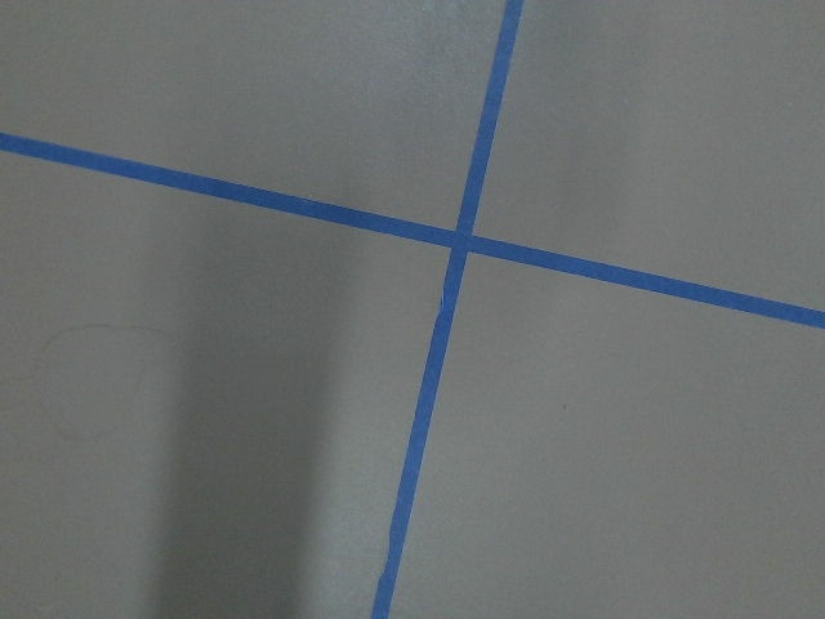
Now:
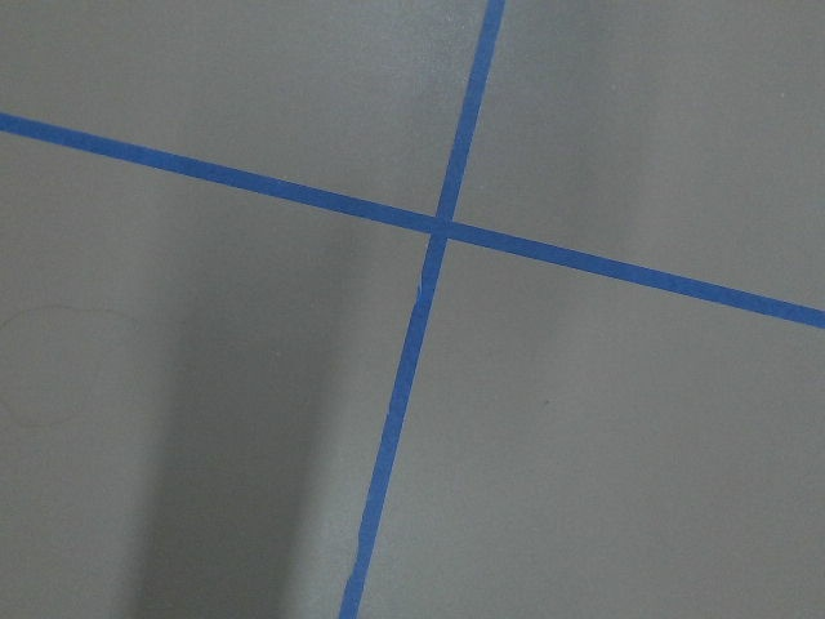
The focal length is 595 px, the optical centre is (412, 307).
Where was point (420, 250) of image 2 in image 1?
[442, 264]
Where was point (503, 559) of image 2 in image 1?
[525, 554]
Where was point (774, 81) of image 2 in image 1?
[780, 91]
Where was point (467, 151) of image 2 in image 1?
[484, 166]
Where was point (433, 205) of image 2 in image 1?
[453, 220]
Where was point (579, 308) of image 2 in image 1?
[594, 316]
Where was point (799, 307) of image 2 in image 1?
[805, 310]
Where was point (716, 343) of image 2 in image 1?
[725, 346]
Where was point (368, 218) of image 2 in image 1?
[390, 234]
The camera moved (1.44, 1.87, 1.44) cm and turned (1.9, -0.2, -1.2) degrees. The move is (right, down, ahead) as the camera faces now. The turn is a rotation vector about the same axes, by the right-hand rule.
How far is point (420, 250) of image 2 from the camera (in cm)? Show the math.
Match in image 1: (442, 264)
Lens distortion: small
Corrected for the turn = (442, 264) rotated by (-1.9, 0.2, 1.2) degrees = (445, 284)
Shift in y = 284 − 250 = 34 px
Pixels from centre = 284 − 307 = -23 px
Depth = (focal length × move down − pixels from centre × move ahead) ÷ shift = (595 × 1.87 − (-23) × 1.44) ÷ 34 = (1112.65 − (-33.12)) ÷ 34 = 1145.77 ÷ 34 = 33.7 cm
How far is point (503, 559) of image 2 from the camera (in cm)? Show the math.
Match in image 1: (525, 554)
Lens distortion: small
Corrected for the turn = (525, 554) rotated by (-1.9, 0.2, 1.2) degrees = (523, 580)
Shift in y = 580 − 559 = 21 px
Pixels from centre = 580 − 307 = 273 px
Depth = (focal length × move down − pixels from centre × move ahead) ÷ shift = (595 × 1.87 − 273 × 1.44) ÷ 21 = (1112.65 − 393.12) ÷ 21 = 719.53 ÷ 21 = 34.3 cm
